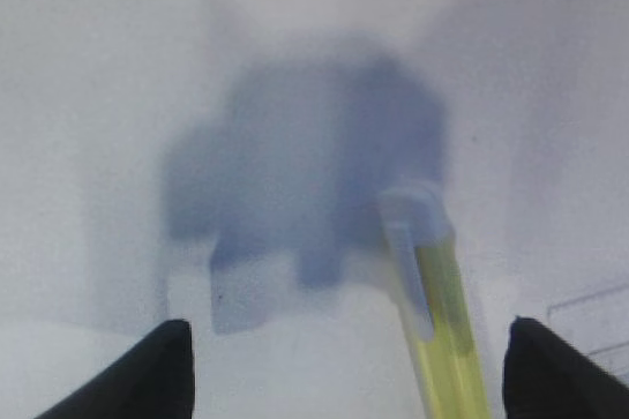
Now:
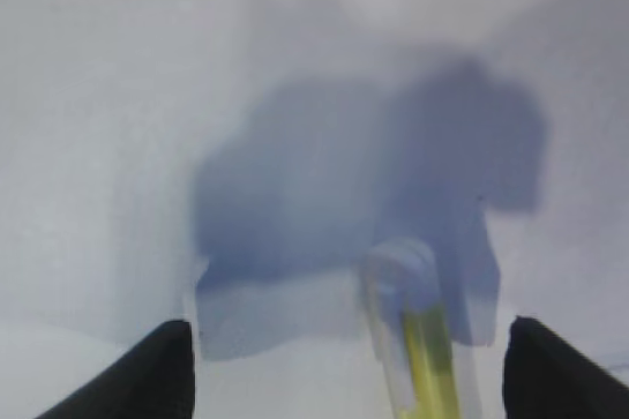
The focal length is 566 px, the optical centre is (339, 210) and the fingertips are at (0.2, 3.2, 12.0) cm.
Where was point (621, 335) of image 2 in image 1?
[612, 259]
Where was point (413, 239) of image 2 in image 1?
[417, 179]
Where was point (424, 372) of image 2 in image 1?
[439, 302]
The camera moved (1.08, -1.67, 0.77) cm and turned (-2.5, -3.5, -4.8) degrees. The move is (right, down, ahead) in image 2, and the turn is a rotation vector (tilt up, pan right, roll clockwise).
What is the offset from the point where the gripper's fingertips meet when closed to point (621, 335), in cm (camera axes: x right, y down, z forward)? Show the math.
Match in image 1: (612, 259)
Lens distortion: small
With the camera's turn undone = (612, 259) rotated by (2.5, 3.5, 4.8) degrees = (651, 260)
Shift in y = 260 - 335 = -75 px
Pixels from centre = 260 - 210 = 50 px
Depth = (focal length * move down - pixels from centre * move ahead) / shift = (566 * (-1.67) - 50 * 0.77) / (-75) = (-945.22 - 38.5) / (-75) = -983.72 / (-75) = 13.1 cm
Right of the camera = (x - centre x) * depth / focal length = (621 - 339) * 13.1 / 566 = 6.5 cm
Down from the camera = (y - centre y) * depth / focal length = (335 - 210) * 13.1 / 566 = 2.9 cm
Offset = (right, down, depth) - fingertips = (6.5, 2.9, 13.1) - (0.2, 3.2, 12.0) = (6.3, -0.3, 1.1) cm
Would closing now pinch that exact spot? no
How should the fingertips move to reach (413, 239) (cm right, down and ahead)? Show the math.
Match in image 1: (417, 179)
Lens distortion: small
With the camera's turn undone = (417, 179) rotated by (2.5, 3.5, 4.8) degrees = (456, 162)
Shift in y = 162 - 239 = -77 px
Pixels from centre = 162 - 210 = -48 px
Depth = (focal length * move down - pixels from centre * move ahead) / shift = (566 * (-1.67) - (-48) * 0.77) / (-77) = (-945.22 - (-36.96)) / (-77) = -908.26 / (-77) = 11.8 cm
Right of the camera = (x - centre x) * depth / focal length = (413 - 339) * 11.8 / 566 = 1.5 cm
Down from the camera = (y - centre y) * depth / focal length = (239 - 210) * 11.8 / 566 = 0.6 cm
Offset = (right, down, depth) - fingertips = (1.5, 0.6, 11.8) - (0.2, 3.2, 12.0) = (1.3, -2.6, -0.2) cm
Would closing now pinch that exact spot? no
